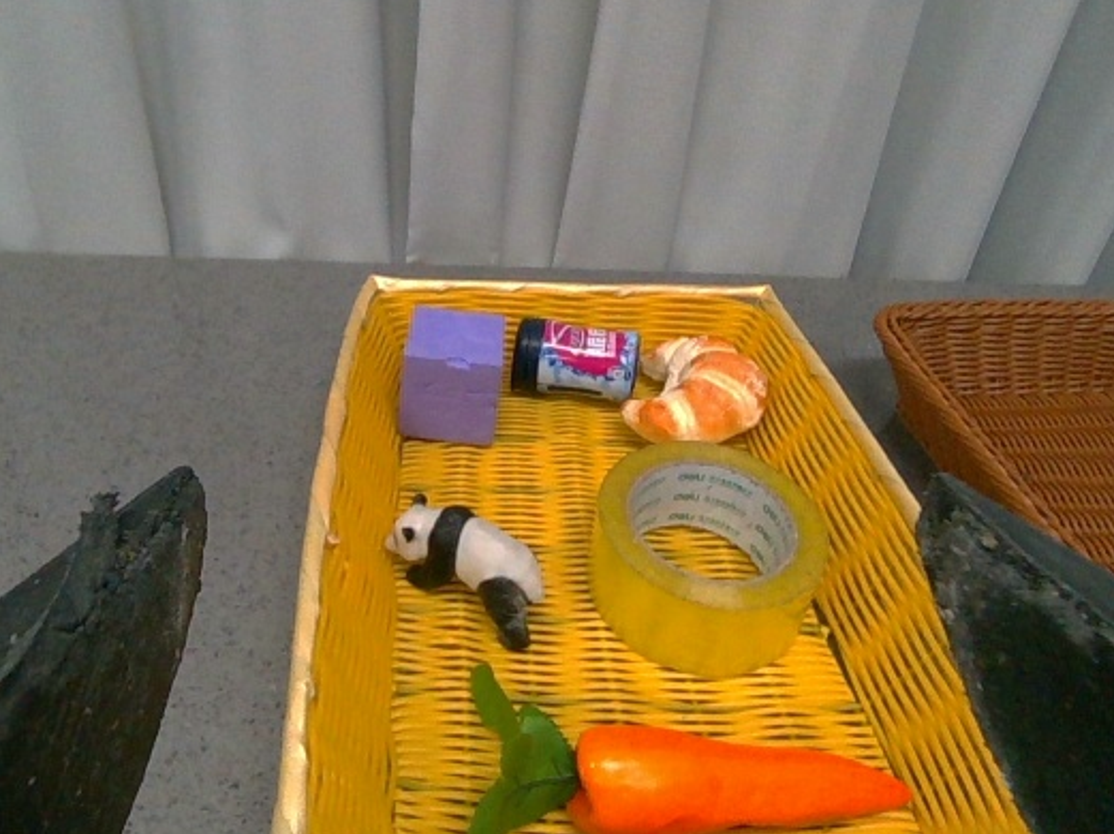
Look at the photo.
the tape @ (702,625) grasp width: 9.9 centimeters
